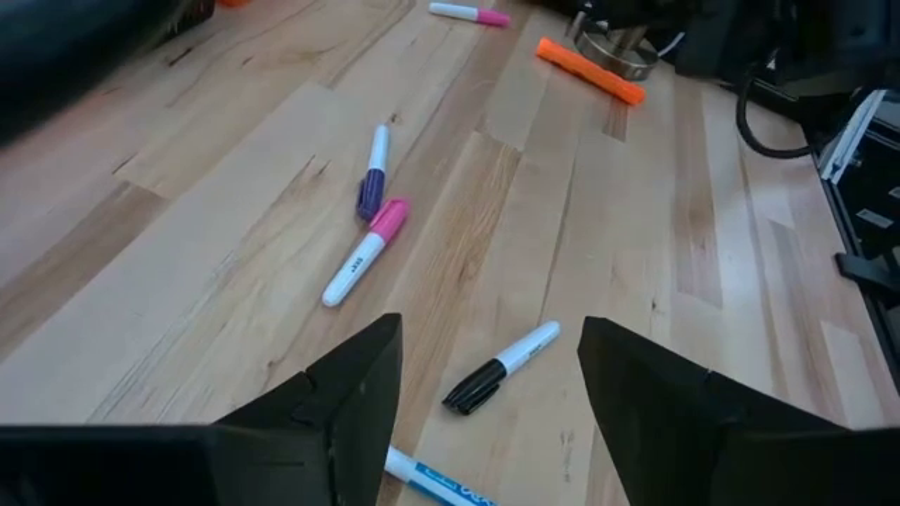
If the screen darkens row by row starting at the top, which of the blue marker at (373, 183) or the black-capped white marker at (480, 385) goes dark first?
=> The blue marker
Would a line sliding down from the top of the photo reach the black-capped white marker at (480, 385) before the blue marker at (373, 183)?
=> No
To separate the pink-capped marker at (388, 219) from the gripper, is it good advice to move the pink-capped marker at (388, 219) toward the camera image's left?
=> Yes
